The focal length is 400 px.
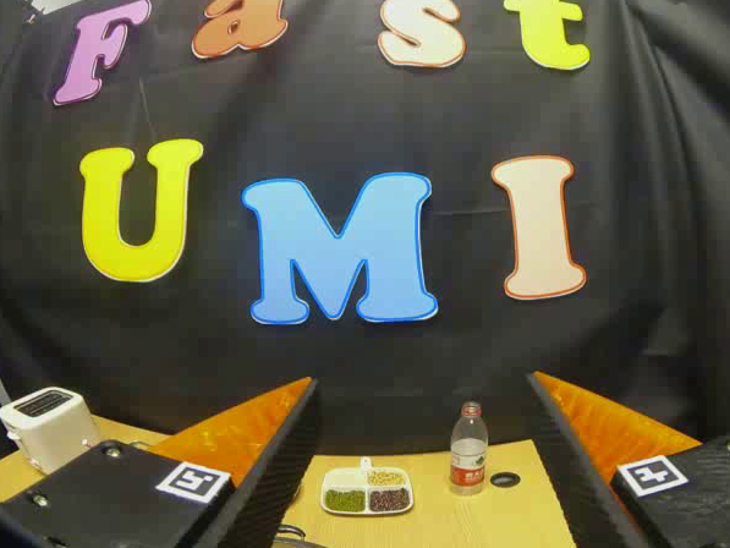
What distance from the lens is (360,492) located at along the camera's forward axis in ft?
2.006

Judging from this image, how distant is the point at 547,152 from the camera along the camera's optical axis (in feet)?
2.139

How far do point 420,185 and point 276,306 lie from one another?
0.354 meters

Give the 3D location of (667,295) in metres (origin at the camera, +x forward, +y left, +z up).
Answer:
(0.667, -0.644, -0.080)

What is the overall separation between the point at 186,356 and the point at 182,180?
38.6 cm

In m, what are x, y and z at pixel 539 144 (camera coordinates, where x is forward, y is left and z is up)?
(0.650, -0.330, 0.272)

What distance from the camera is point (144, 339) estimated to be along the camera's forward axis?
0.715 meters

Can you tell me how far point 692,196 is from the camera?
23.06 inches

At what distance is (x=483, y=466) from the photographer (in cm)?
58.3

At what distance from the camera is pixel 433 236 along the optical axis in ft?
2.224

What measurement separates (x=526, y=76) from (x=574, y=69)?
0.129m

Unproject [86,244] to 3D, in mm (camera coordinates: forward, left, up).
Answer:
(680, 598, 44)

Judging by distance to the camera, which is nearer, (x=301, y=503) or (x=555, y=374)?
(x=301, y=503)

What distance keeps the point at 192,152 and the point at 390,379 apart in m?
0.610

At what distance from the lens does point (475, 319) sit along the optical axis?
2.304 ft

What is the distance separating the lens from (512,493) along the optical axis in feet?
1.862

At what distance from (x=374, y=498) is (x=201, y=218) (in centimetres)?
64.6

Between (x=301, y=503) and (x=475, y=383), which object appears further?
(x=475, y=383)

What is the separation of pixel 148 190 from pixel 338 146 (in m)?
0.388

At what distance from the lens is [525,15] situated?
1.999ft
